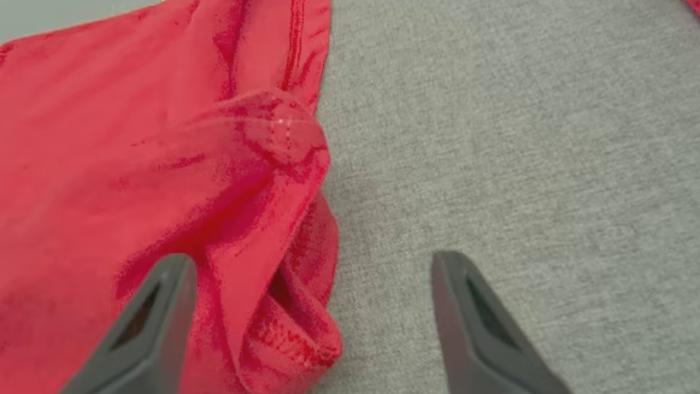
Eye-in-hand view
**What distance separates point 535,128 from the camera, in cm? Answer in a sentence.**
From the lens, point 535,128 is about 19 centimeters away.

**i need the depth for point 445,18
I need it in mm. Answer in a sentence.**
Point 445,18 has a depth from the camera of 240 millimeters.

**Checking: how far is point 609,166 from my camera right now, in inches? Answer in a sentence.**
From where the picture was taken, point 609,166 is about 7 inches away.

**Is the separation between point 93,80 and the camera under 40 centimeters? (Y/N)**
Y

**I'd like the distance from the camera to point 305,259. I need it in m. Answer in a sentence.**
From the viewpoint of this photo, point 305,259 is 0.16 meters away.

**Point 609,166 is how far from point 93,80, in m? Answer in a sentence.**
The segment joining point 93,80 and point 609,166 has a length of 0.22 meters.

